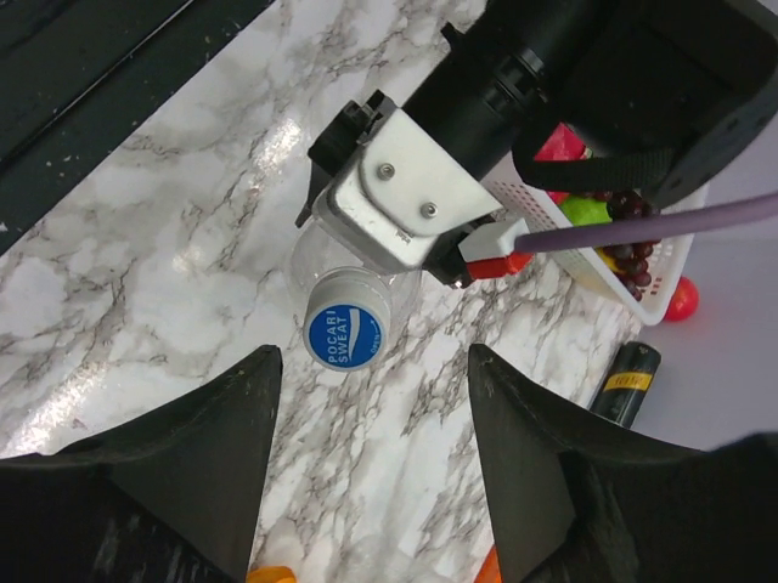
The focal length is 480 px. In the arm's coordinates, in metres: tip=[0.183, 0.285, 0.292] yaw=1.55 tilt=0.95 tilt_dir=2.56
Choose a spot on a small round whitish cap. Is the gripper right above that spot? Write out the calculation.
Small round whitish cap: pixel (349, 303)
Going straight down, the gripper lands at: (346, 348)
Error right in the picture ≈ 0.001 m
Error up in the picture ≈ 0.016 m
Picture right, in the arm's axes = (cos(yaw), sin(yaw)) = (cos(1.55), sin(1.55)) = (0.021, 1.000)
Picture up, in the arm's axes = (-sin(yaw), cos(yaw)) = (-1.000, 0.021)
Move = error right × picture right + error up × picture up = 0.001 × (0.021, 1.000) + 0.016 × (-1.000, 0.021) = (-0.016, 0.001) m
New position = tip + move = (0.183, 0.285) + (-0.016, 0.001) = (0.167, 0.286) m
Length of the move = √((-0.016)² + 0.001²) = 0.016 m
Lined up (within 0.02 m)? 0.016 < 0.02, so yes
